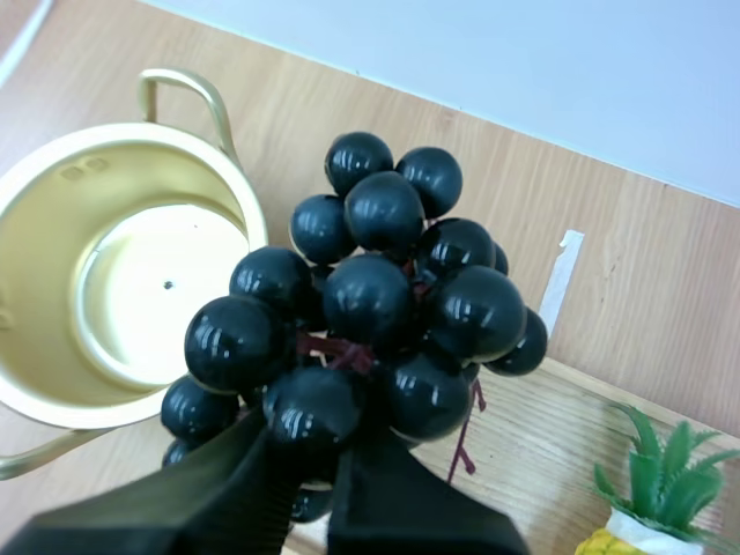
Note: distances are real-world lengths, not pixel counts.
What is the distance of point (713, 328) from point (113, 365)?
38.4 cm

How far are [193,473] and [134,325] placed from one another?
260 millimetres

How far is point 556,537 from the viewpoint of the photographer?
0.816 ft

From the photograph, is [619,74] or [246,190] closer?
[246,190]

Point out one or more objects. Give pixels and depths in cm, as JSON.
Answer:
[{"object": "pineapple", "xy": [659, 497], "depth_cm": 20.8}, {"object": "tray", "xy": [520, 457], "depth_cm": 26.0}, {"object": "grapes", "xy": [383, 303], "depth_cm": 10.0}, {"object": "gold pot", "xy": [68, 230], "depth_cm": 28.2}]

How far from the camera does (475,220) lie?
307 mm

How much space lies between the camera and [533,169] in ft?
1.032

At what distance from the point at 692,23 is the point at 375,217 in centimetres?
27.3

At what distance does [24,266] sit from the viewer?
10.31 inches

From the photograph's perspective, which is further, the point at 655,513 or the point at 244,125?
the point at 244,125

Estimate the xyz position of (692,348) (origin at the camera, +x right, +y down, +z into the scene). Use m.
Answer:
(0.201, 0.042, 0.280)

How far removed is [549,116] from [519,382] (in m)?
0.184

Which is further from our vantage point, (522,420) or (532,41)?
(532,41)

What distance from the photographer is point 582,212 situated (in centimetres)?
30.5

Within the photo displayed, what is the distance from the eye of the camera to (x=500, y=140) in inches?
12.64

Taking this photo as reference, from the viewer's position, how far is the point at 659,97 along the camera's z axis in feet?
0.928

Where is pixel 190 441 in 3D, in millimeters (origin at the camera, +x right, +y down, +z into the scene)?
(-45, 39, 109)

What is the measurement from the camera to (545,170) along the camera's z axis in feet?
1.030
